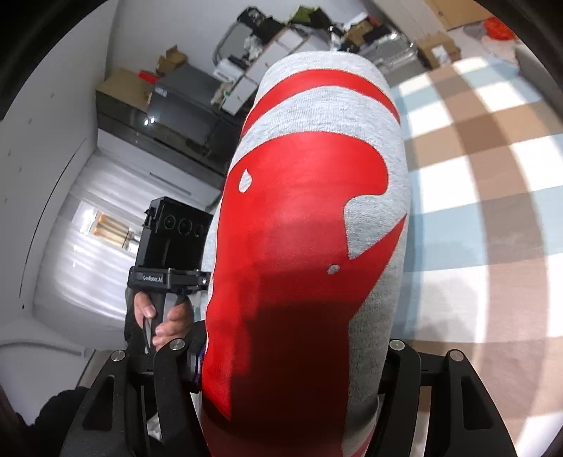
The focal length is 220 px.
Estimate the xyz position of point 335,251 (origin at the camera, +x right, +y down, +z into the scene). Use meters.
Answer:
(0.015, 0.003, 0.068)

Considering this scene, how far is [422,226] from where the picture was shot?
18.2 cm

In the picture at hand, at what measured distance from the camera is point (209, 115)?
5.146 feet

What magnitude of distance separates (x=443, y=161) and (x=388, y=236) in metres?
0.192

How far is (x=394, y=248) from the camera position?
0.072m

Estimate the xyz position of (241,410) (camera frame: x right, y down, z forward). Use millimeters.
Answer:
(-17, 63, 60)

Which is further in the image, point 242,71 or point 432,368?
point 242,71

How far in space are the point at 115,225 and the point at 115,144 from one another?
116.5 cm

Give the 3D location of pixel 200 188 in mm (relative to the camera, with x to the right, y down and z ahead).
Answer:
(-1226, -743, 2801)

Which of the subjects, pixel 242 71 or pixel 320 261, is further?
pixel 242 71

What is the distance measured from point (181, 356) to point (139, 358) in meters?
0.021

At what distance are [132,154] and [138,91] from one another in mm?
968

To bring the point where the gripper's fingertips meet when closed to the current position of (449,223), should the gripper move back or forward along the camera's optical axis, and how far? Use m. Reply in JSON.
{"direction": "forward", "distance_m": 0.029}

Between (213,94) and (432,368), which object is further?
(213,94)

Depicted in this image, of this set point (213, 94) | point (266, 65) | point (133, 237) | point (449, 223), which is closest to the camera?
point (449, 223)

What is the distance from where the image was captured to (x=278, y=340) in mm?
64

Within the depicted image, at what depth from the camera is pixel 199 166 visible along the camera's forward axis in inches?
94.53

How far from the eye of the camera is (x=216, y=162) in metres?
2.352

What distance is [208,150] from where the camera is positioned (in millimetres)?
2152

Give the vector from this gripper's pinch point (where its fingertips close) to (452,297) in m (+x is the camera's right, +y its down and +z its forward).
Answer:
(0.131, 0.009, 0.004)

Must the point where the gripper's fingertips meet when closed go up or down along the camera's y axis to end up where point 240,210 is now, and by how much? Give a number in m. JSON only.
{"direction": "up", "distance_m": 0.049}

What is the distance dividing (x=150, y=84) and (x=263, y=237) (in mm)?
2562

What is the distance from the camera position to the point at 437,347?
12.5cm

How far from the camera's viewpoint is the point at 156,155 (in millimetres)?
2206

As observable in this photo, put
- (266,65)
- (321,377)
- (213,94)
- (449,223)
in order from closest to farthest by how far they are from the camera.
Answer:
(321,377) → (449,223) → (266,65) → (213,94)

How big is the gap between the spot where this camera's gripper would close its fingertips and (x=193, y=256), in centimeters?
12.6

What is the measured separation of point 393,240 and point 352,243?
18 millimetres
